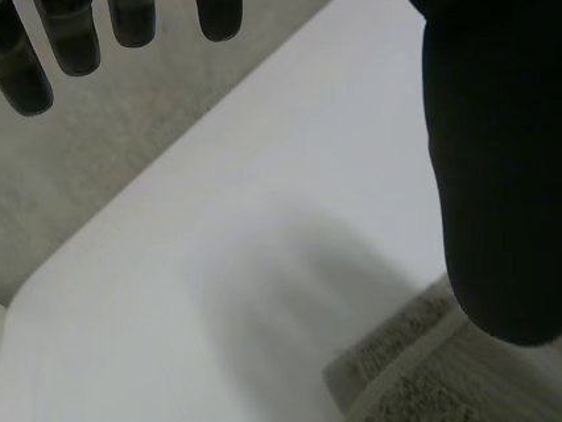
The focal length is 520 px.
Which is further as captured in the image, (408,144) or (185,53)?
(185,53)

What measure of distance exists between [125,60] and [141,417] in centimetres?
38.9

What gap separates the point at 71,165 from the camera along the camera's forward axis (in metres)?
0.568

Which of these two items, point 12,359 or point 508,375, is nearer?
point 508,375

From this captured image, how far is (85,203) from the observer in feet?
1.932

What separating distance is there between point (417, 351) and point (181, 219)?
0.272 meters

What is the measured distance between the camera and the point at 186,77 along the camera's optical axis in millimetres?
576

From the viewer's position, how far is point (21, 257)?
1.927ft

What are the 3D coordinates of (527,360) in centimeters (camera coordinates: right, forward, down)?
(8.7, 18.9, 5.3)

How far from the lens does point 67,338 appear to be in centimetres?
42.1

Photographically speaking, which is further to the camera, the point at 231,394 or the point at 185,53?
the point at 185,53

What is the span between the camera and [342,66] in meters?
0.464

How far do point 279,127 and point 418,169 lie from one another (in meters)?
0.176

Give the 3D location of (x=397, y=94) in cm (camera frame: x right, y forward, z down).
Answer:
(8.1, 37.5, -8.2)

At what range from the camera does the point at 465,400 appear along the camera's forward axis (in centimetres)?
19.1

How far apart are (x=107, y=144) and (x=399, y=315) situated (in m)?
0.434

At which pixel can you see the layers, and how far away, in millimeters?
(408,369), 214 millimeters

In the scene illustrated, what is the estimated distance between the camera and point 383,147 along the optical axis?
341 mm
